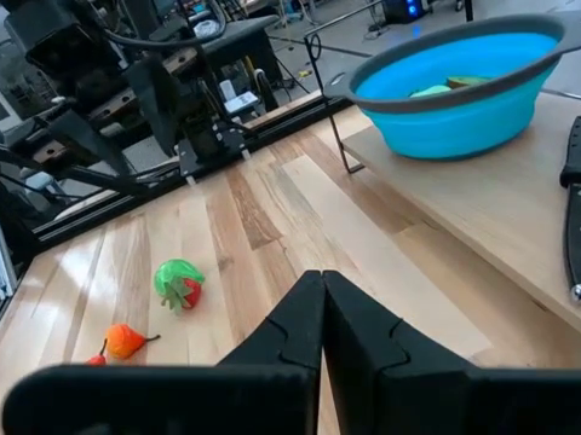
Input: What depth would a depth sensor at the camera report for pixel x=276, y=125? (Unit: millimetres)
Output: Close to 748 mm.
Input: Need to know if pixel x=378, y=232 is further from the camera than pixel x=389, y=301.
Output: Yes
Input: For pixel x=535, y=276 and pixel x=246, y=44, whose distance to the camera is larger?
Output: My answer is pixel x=246, y=44.
